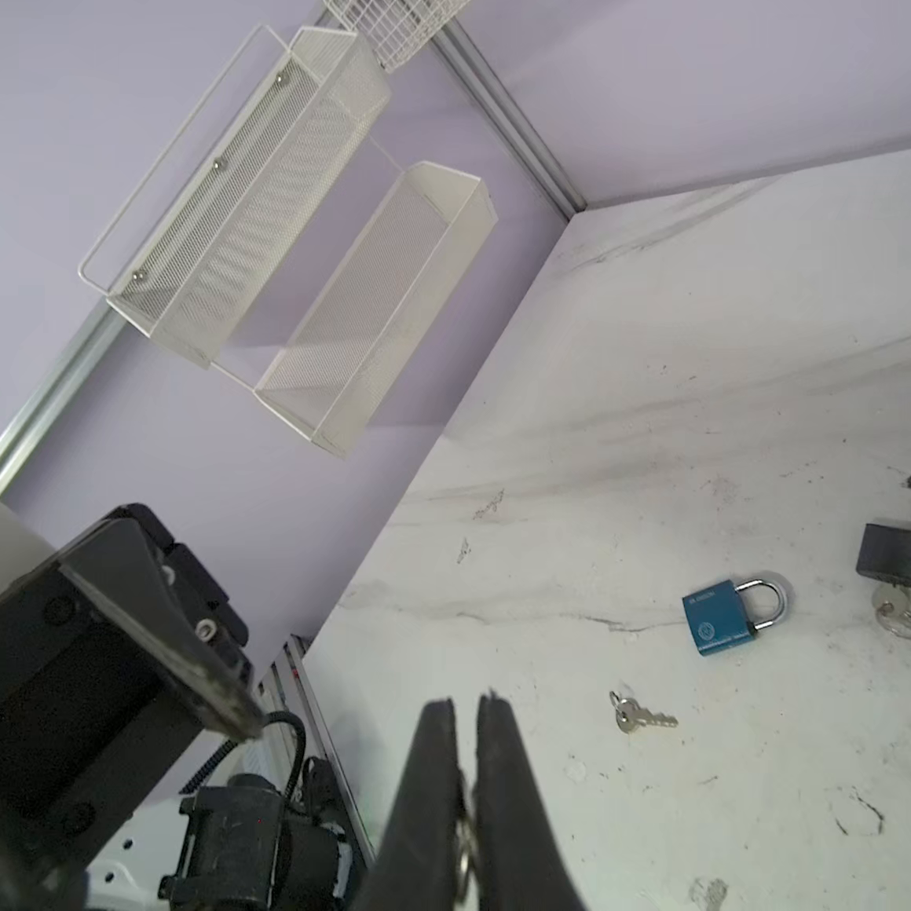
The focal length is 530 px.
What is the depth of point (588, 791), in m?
0.36
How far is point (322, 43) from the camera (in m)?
0.52
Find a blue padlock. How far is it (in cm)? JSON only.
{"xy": [719, 621], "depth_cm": 34.1}
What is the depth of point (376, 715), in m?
0.54
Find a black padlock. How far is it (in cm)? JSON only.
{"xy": [898, 552], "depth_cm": 29.6}
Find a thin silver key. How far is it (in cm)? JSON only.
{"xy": [631, 716], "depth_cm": 36.3}
